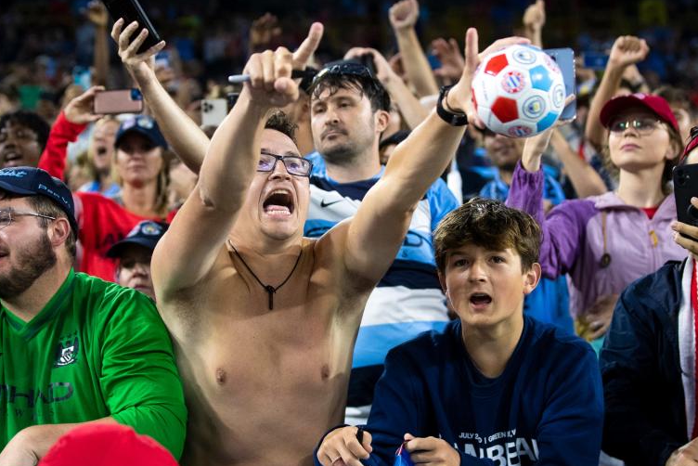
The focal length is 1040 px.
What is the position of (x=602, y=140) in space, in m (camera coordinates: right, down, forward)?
(1.43, -0.52, 5.96)

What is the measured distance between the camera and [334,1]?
22.3 meters

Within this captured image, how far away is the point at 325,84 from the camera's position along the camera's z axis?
4.56m

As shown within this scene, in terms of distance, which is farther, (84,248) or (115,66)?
(115,66)

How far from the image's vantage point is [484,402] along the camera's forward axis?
3.32 metres

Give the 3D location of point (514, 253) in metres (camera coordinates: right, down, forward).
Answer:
(0.54, 0.07, 3.40)

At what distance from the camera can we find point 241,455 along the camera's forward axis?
3392 mm

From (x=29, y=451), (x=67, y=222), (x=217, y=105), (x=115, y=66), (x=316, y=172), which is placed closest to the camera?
(x=29, y=451)

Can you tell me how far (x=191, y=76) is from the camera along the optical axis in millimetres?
14458

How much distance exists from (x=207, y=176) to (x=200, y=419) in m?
0.89

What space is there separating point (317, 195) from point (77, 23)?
16.0 metres

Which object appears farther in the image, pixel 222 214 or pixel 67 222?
pixel 67 222

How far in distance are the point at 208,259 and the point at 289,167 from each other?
47 centimetres

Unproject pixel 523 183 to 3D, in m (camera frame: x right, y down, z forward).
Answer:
(0.68, -0.19, 4.12)

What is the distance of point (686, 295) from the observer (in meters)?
3.67

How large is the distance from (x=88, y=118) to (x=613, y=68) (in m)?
2.83

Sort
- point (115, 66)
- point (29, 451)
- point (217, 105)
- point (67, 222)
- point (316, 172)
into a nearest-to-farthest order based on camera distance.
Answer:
point (29, 451), point (67, 222), point (316, 172), point (217, 105), point (115, 66)

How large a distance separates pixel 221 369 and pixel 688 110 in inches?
160

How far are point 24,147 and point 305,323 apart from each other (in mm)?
3170

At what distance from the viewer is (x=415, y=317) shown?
13.7 feet

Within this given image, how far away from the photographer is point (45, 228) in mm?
3564

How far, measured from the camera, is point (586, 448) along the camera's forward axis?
3.20 m

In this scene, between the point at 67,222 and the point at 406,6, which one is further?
the point at 406,6
